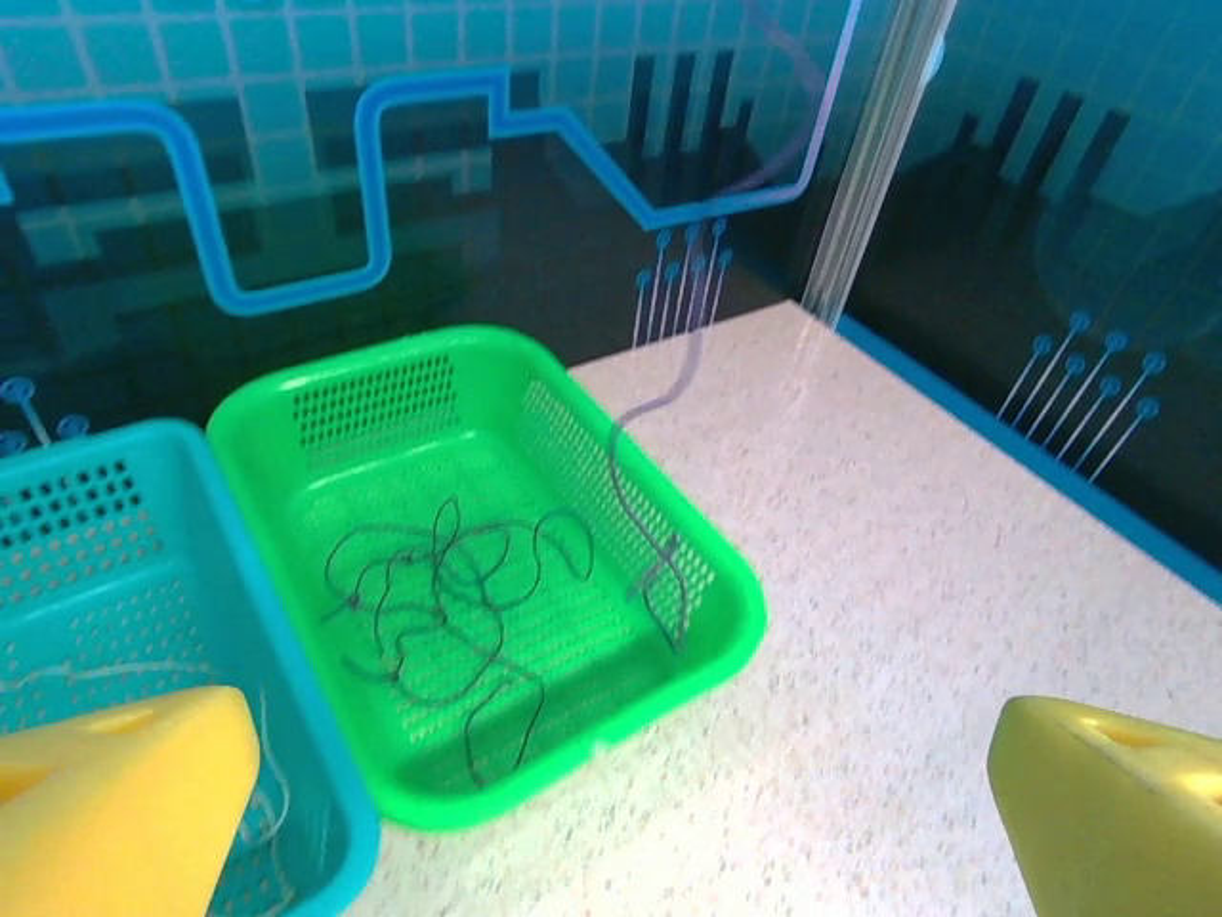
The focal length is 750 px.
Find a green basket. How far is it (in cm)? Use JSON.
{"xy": [363, 457], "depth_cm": 62.5}
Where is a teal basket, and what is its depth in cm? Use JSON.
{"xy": [138, 597], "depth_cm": 51.4}
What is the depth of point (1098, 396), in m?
0.71
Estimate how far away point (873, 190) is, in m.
0.82
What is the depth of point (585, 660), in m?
0.52
